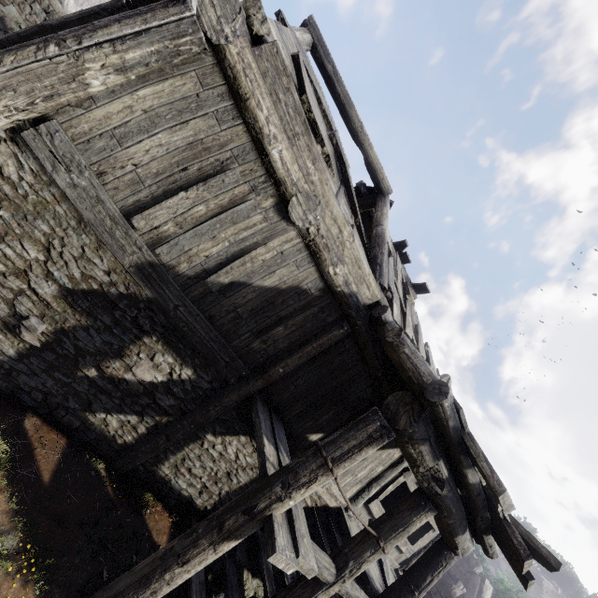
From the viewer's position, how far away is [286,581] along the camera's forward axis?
5.55 metres

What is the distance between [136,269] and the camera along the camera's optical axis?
4.20 meters

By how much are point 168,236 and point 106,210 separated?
2.59ft

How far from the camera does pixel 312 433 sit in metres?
6.46

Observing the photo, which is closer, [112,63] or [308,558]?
[112,63]

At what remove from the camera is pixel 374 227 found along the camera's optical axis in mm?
7859

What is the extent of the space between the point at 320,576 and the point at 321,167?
6159 millimetres

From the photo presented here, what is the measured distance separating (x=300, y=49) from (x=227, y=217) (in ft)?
12.4

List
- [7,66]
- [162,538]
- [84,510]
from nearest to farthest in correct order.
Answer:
[7,66]
[84,510]
[162,538]

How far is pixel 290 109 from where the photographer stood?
13.8ft

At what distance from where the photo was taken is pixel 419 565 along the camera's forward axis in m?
5.99

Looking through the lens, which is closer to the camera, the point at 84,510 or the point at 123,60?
the point at 123,60

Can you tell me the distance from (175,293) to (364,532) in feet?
16.0

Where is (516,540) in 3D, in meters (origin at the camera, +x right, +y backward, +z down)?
(3.18, -4.37, 3.53)

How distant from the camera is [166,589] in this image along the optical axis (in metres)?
3.43

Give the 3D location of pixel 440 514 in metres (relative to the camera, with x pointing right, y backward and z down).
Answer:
(2.38, -5.02, 3.62)

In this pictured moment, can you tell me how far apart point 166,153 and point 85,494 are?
5.14m

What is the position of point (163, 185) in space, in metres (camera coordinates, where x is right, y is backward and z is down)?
(-1.82, -4.03, -1.53)

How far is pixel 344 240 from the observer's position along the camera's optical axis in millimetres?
5172

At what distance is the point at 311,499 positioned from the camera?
7.20 metres

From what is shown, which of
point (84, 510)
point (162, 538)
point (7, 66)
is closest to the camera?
point (7, 66)

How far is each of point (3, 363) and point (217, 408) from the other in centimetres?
311

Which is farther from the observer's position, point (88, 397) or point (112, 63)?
point (88, 397)
